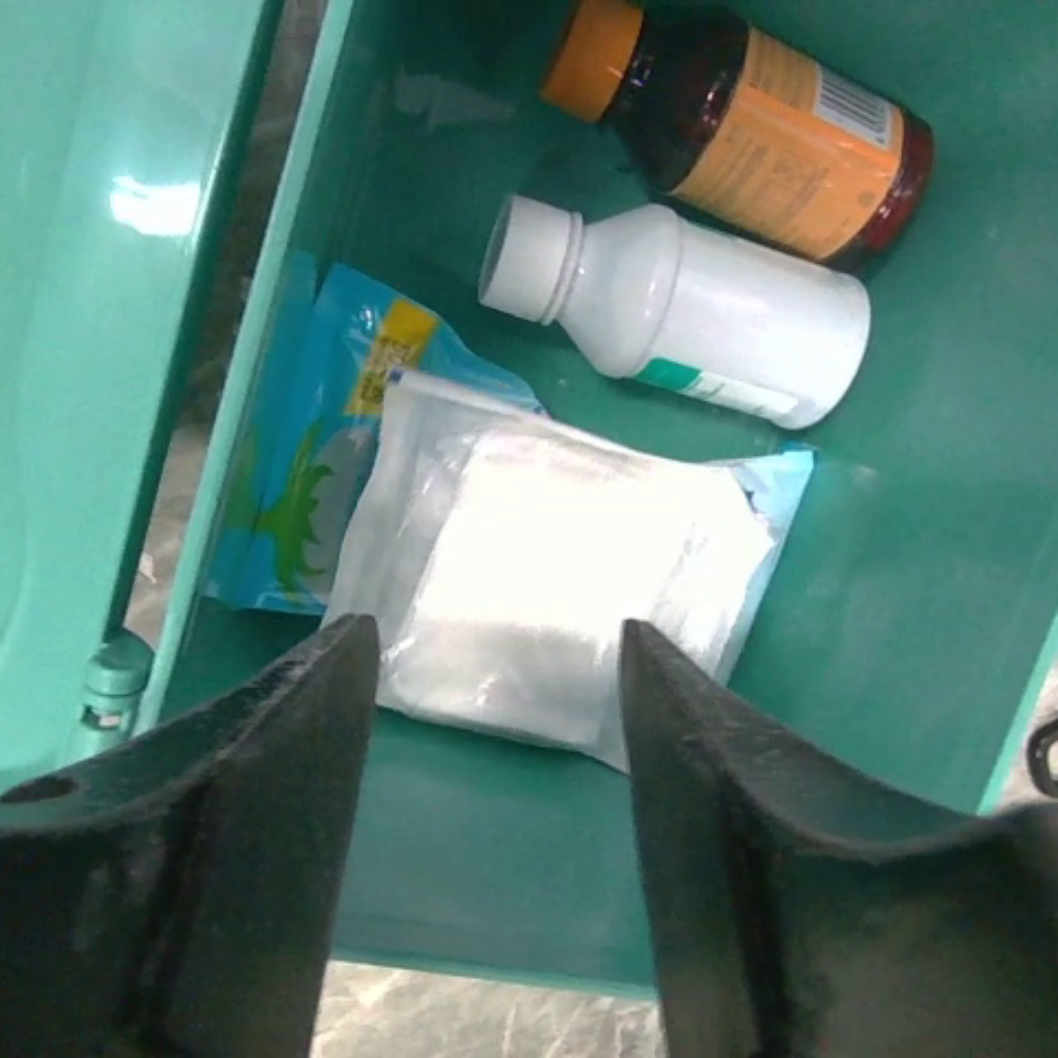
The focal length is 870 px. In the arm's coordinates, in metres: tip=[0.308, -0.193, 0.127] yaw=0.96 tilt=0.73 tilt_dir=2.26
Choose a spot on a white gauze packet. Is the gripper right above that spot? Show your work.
White gauze packet: at (556, 576)
Going straight down, the gripper lands at: (476, 562)
Error right in the image ≈ 0.021 m
Error up in the image ≈ -0.005 m
Image right, in the arm's axes = (cos(yaw), sin(yaw)) = (cos(0.96), sin(0.96)) = (0.574, 0.819)
Image up, in the arm's axes = (-sin(yaw), cos(yaw)) = (-0.819, 0.574)
Move = error right · image right + error up · image up = 0.021 · (0.574, 0.819) + (-0.005) · (-0.819, 0.574) = (0.016, 0.014) m
Target = tip + move = (0.308, -0.193) + (0.016, 0.014) = (0.324, -0.179) m
Distance to move = √(0.016² + 0.014²) = 0.021 m
Lined up (within 0.02 m)? 0.021 ≥ 0.02, so no
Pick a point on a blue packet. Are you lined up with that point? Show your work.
Blue packet: at (303, 466)
Going straight down, the gripper lands at: (476, 562)
Error right in the image ≈ -0.042 m
Error up in the image ≈ 0.023 m
Image right, in the arm's axes = (cos(yaw), sin(yaw)) = (cos(0.96), sin(0.96)) = (0.574, 0.819)
Image up, in the arm's axes = (-sin(yaw), cos(yaw)) = (-0.819, 0.574)
Move = error right · image right + error up · image up = -0.042 · (0.574, 0.819) + 0.023 · (-0.819, 0.574) = (-0.043, -0.021) m
Target = tip + move = (0.308, -0.193) + (-0.043, -0.021) = (0.265, -0.214) m
Distance to move = √((-0.043)² + (-0.021)²) = 0.048 m
Lined up (within 0.02 m)? 0.048 ≥ 0.02, so no
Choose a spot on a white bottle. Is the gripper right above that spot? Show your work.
White bottle: at (686, 309)
Going straight down, the gripper lands at: (476, 562)
Error right in the image ≈ 0.053 m
Error up in the image ≈ 0.063 m
Image right, in the arm's axes = (cos(yaw), sin(yaw)) = (cos(0.96), sin(0.96)) = (0.574, 0.819)
Image up, in the arm's axes = (-sin(yaw), cos(yaw)) = (-0.819, 0.574)
Move = error right · image right + error up · image up = 0.053 · (0.574, 0.819) + 0.063 · (-0.819, 0.574) = (-0.021, 0.080) m
Target = tip + move = (0.308, -0.193) + (-0.021, 0.080) = (0.287, -0.113) m
Distance to move = √((-0.021)² + 0.080²) = 0.083 m
Lined up (within 0.02 m)? 0.083 ≥ 0.02, so no
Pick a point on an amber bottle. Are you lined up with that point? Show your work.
Amber bottle: at (768, 133)
Going straight down, the gripper lands at: (476, 562)
Error right in the image ≈ 0.072 m
Error up in the image ≈ 0.104 m
Image right, in the arm's axes = (cos(yaw), sin(yaw)) = (cos(0.96), sin(0.96)) = (0.574, 0.819)
Image up, in the arm's axes = (-sin(yaw), cos(yaw)) = (-0.819, 0.574)
Move = error right · image right + error up · image up = 0.072 · (0.574, 0.819) + 0.104 · (-0.819, 0.574) = (-0.044, 0.119) m
Target = tip + move = (0.308, -0.193) + (-0.044, 0.119) = (0.264, -0.074) m
Distance to move = √((-0.044)² + 0.119²) = 0.127 m
Lined up (within 0.02 m)? 0.127 ≥ 0.02, so no
